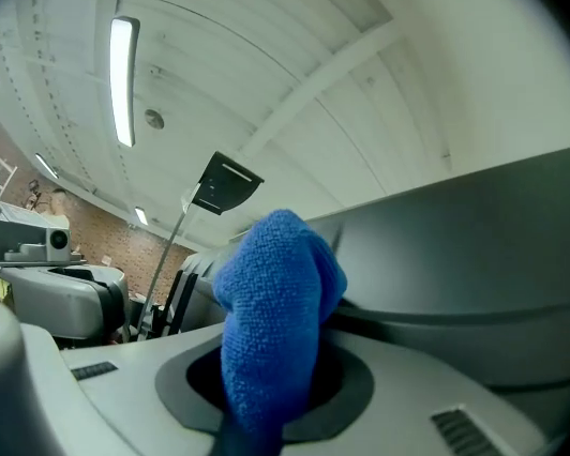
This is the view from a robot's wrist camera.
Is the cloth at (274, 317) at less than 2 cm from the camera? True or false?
false

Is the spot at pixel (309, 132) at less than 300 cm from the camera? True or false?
true

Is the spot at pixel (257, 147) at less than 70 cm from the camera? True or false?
false

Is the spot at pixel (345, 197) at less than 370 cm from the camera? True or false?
true

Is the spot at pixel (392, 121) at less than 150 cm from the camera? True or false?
true

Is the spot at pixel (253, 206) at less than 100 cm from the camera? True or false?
false

